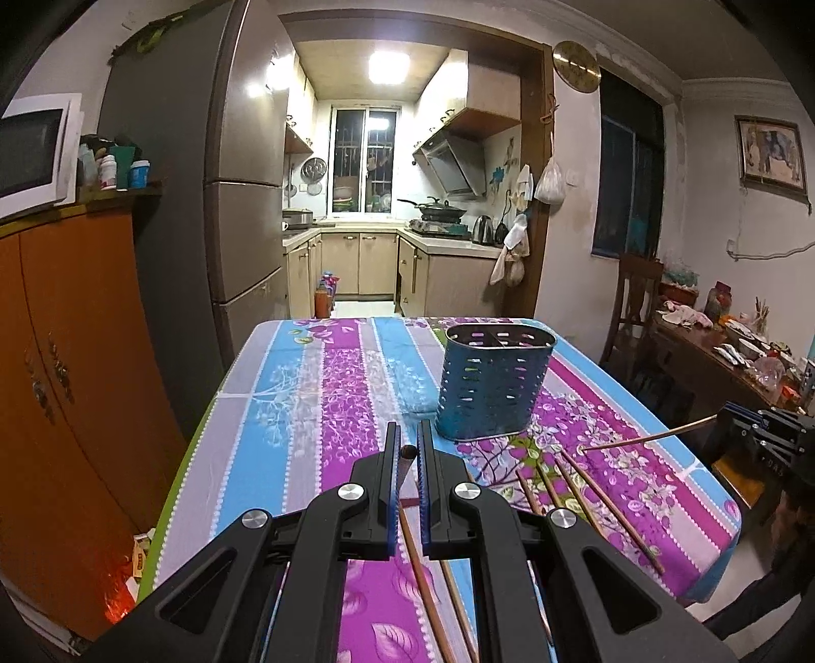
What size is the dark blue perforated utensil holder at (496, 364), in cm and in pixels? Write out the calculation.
Physical size: about 16.0 cm
Opposite edges: (489, 437), (502, 323)
Size in the image = sqrt((502 - 489)^2 + (437 - 323)^2) = 115 px
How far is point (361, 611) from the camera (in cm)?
19.9
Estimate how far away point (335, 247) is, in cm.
305.3
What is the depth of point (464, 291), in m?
1.891
